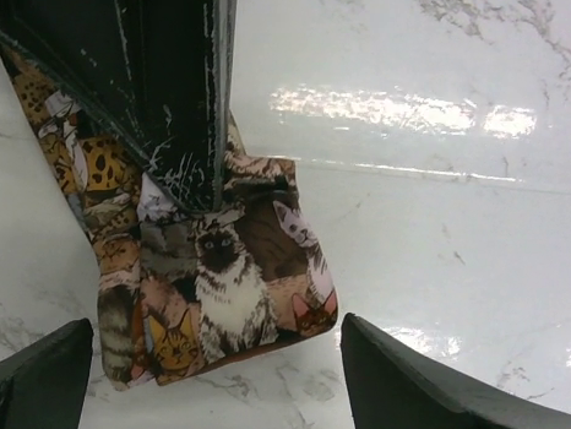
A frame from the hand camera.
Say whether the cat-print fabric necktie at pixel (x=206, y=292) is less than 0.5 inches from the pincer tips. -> Nope
